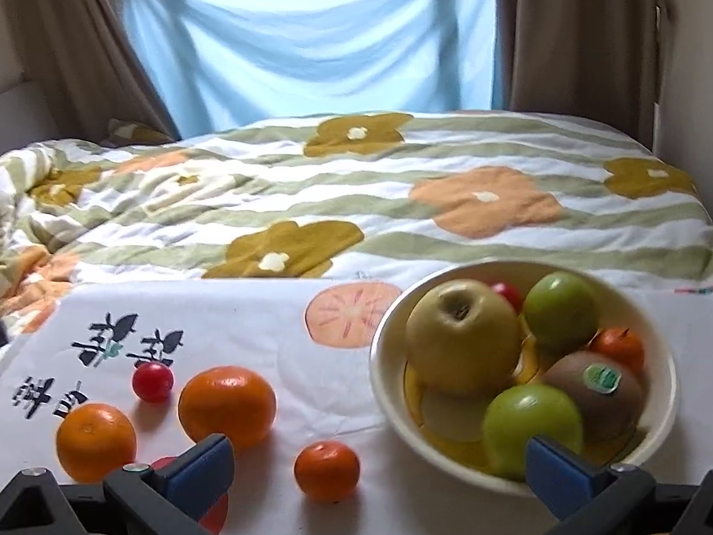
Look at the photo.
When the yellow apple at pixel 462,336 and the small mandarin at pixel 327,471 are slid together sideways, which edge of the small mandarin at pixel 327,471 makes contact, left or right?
Right.

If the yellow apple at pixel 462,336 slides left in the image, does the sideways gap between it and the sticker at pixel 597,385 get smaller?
No.

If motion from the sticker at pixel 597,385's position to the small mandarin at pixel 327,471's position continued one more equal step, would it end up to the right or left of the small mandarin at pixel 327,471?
Left.

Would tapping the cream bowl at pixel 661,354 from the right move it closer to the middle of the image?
Yes.

